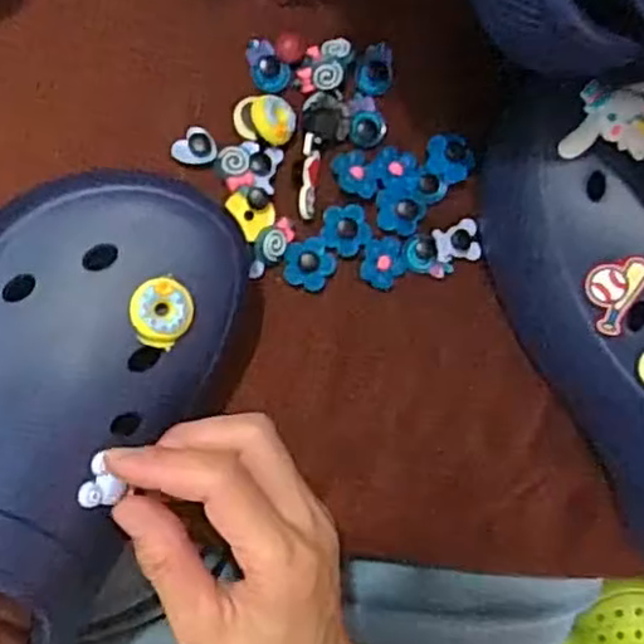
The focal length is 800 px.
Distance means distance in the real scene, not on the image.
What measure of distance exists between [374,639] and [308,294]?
227 mm

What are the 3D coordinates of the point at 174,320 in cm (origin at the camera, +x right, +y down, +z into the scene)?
(-5.7, -0.1, 30.5)

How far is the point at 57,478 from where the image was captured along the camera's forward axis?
28.7cm

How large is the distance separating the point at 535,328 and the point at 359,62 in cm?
15.8

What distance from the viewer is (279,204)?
380 millimetres

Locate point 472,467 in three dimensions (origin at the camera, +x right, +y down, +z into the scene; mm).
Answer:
(78, 75, 422)

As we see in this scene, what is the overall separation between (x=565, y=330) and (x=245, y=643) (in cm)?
20.2

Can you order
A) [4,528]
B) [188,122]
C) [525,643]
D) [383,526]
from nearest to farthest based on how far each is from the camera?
[4,528], [188,122], [383,526], [525,643]

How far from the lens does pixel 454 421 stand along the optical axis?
1.351 ft

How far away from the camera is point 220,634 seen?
29.0 centimetres

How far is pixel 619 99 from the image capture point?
361 millimetres

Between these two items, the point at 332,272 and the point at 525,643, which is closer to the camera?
the point at 332,272

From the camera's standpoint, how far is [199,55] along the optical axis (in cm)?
38.2

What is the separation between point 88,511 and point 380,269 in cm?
17.9

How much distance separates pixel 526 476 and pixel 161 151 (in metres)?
0.248

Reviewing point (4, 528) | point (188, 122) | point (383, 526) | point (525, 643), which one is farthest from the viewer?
point (525, 643)

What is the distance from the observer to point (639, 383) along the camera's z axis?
359mm

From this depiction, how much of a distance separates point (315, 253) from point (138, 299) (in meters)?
0.109

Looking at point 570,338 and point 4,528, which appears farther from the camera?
point 570,338

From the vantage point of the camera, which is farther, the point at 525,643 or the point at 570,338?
the point at 525,643

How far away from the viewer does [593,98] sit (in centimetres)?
36.1

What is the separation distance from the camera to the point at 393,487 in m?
0.417

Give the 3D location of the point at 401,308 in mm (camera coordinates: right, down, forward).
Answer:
(39, -7, 396)
